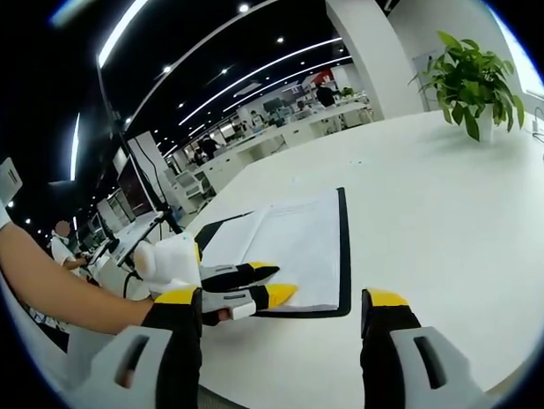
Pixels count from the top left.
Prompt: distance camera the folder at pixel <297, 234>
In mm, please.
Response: The folder at pixel <297, 234> is at a depth of 346 mm.

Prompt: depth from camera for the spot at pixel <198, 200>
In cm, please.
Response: Relative to the camera, the spot at pixel <198, 200> sits at a depth of 346.4 cm.

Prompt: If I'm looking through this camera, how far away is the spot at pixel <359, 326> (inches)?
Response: From where the picture was taken, the spot at pixel <359, 326> is about 6.2 in away.

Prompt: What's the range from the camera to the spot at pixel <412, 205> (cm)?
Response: Seen from the camera, the spot at pixel <412, 205> lies at a depth of 26.7 cm.

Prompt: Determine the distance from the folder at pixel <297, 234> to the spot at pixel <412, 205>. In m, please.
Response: The straight-line distance between the folder at pixel <297, 234> and the spot at pixel <412, 205> is 0.228 m.

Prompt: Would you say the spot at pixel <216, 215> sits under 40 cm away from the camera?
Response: No.

